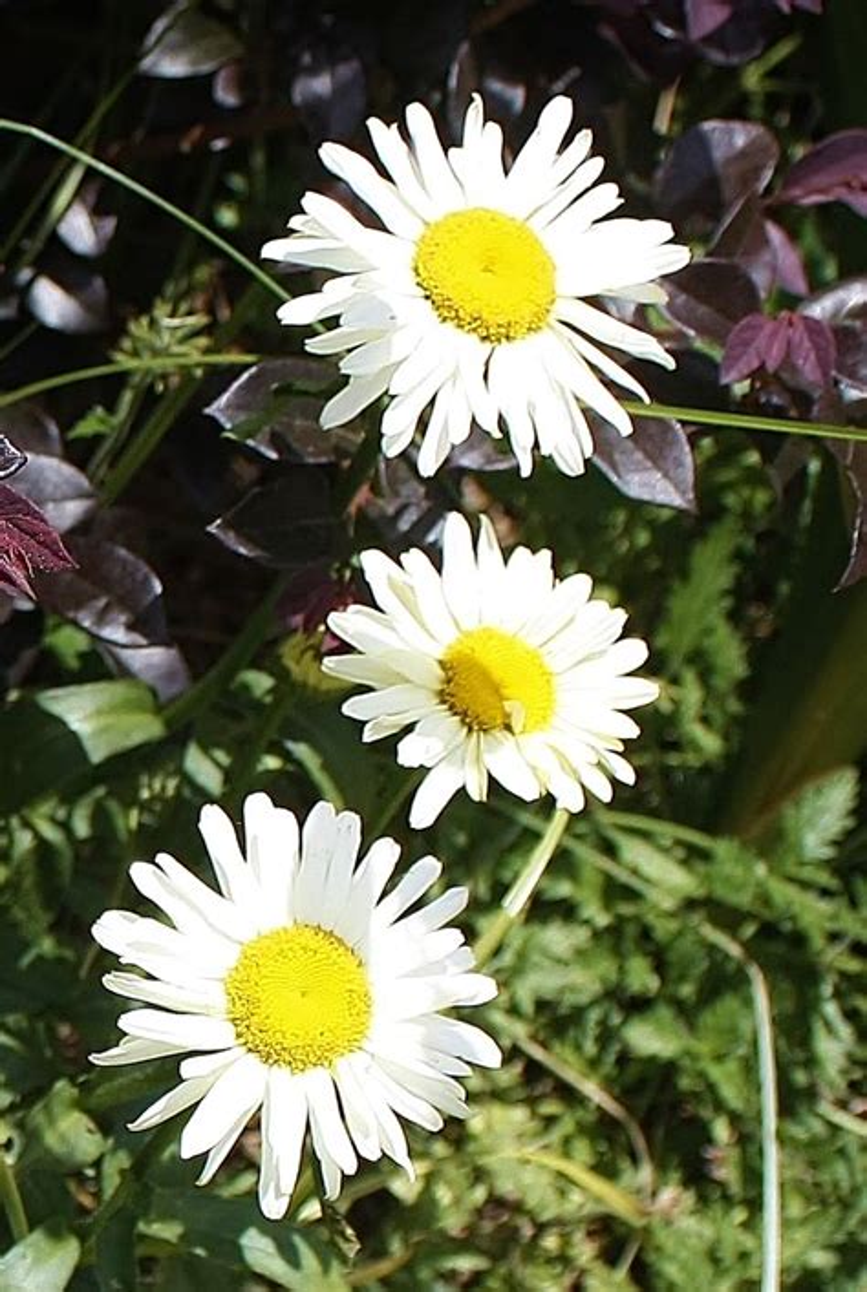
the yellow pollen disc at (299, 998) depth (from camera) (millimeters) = 434
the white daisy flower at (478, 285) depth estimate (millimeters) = 457
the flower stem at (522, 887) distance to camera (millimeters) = 488
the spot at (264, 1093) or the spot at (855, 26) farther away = spot at (855, 26)
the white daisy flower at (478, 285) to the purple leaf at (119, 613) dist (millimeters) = 98
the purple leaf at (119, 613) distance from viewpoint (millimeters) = 520
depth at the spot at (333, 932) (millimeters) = 444
